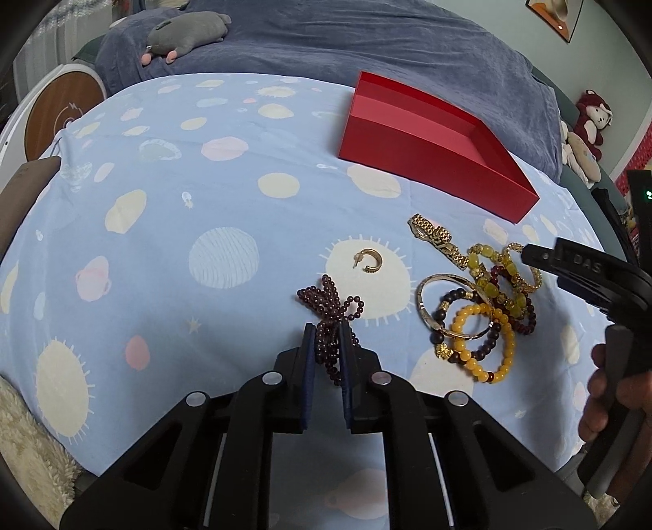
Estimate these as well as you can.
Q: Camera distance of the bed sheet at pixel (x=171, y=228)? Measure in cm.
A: 15.3cm
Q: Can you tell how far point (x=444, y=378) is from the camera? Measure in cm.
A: 13.3cm
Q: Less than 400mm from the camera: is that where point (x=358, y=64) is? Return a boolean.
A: false
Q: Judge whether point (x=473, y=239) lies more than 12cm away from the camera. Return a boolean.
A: true
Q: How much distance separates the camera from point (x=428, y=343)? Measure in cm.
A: 14.6cm
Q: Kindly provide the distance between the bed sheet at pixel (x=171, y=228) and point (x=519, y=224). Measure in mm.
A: 379mm
